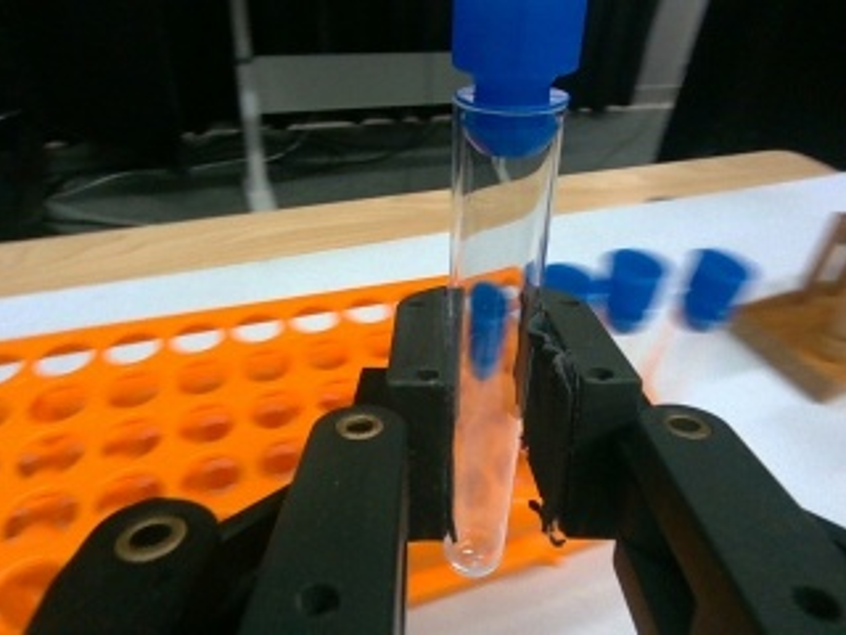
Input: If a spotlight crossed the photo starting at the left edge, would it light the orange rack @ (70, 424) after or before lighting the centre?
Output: Before.
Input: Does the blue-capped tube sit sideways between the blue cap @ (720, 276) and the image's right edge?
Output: No.
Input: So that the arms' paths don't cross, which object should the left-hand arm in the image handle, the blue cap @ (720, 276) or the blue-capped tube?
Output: The blue-capped tube.
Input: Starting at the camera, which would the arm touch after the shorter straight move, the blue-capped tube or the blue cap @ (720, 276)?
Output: The blue-capped tube.
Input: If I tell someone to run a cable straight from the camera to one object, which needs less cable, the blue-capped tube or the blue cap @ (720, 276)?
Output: The blue-capped tube.
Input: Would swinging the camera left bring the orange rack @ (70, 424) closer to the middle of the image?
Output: Yes.
